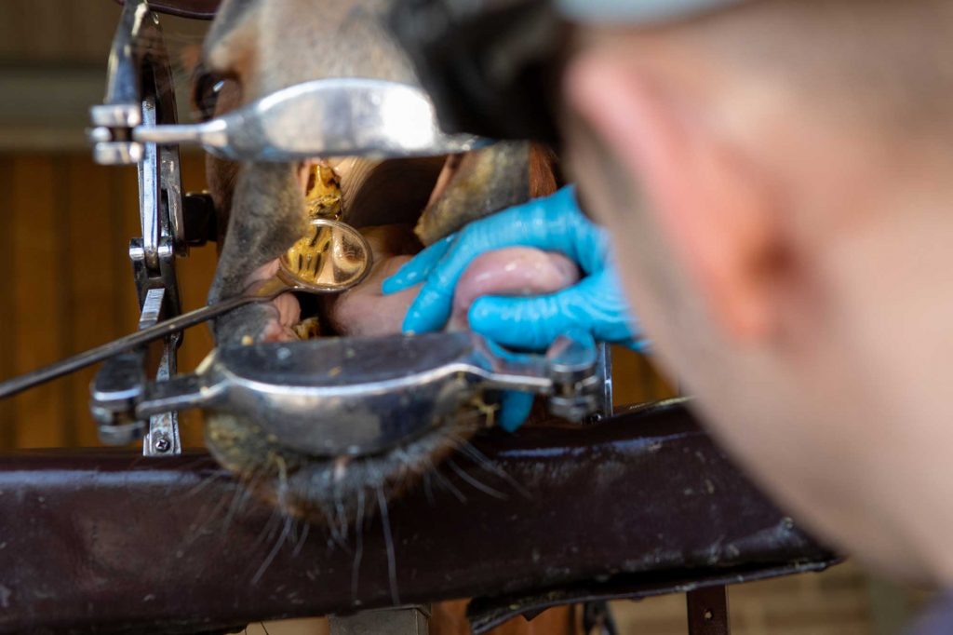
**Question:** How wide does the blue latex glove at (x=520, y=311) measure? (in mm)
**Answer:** 104 mm.

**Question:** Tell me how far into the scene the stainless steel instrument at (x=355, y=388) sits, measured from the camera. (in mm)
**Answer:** 734 mm.

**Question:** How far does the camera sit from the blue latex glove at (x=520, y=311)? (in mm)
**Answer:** 830 mm.

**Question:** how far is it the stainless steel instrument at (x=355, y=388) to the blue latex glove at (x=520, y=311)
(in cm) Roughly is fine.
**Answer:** 12 cm.

